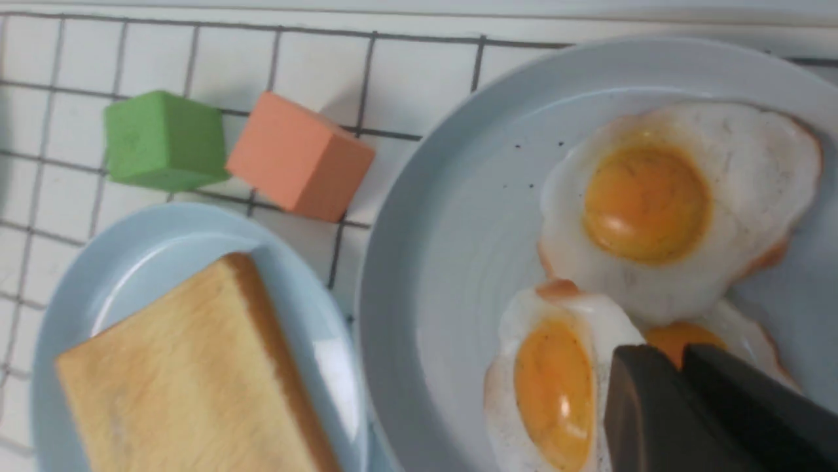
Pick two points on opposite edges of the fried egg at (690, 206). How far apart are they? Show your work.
Actual size ~ 7.5 cm
Endpoints: (570, 151), (784, 249)
Apparent size = sqrt((784 - 570)**2 + (249 - 151)**2) = 235 px
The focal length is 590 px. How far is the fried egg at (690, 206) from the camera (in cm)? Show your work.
Distance from the camera = focal length * actual size / apparent size = 590 * 7.5 / 235 = 18.8 cm
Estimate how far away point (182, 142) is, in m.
0.262
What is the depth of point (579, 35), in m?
0.221
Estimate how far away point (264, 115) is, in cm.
23.8
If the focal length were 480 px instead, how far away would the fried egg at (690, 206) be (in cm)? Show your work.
Distance from the camera = focal length * actual size / apparent size = 480 * 7.5 / 235 = 15.3 cm
